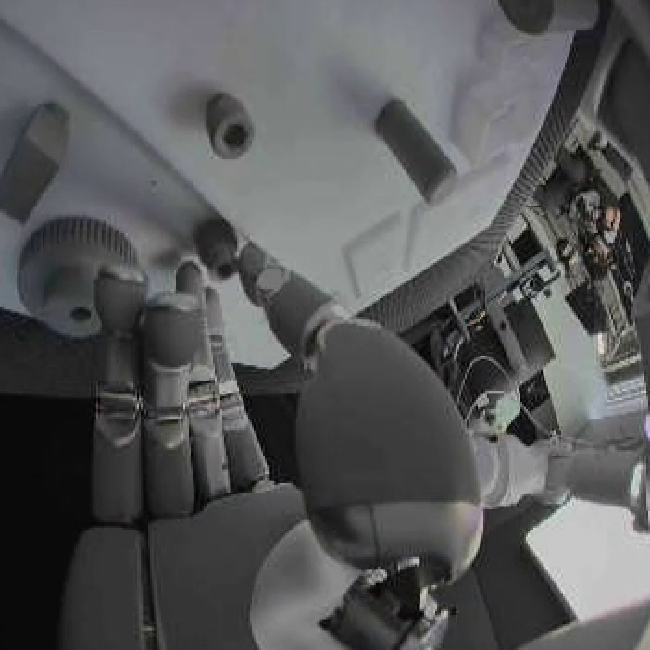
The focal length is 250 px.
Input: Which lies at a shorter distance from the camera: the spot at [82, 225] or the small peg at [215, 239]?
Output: the spot at [82, 225]
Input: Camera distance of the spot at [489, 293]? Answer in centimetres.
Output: 110.5 centimetres
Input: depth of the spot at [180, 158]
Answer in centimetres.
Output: 6.8 centimetres
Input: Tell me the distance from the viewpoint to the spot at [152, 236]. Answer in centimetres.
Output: 9.8 centimetres
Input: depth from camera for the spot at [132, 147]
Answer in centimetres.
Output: 6.3 centimetres
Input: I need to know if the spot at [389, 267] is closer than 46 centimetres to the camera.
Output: yes
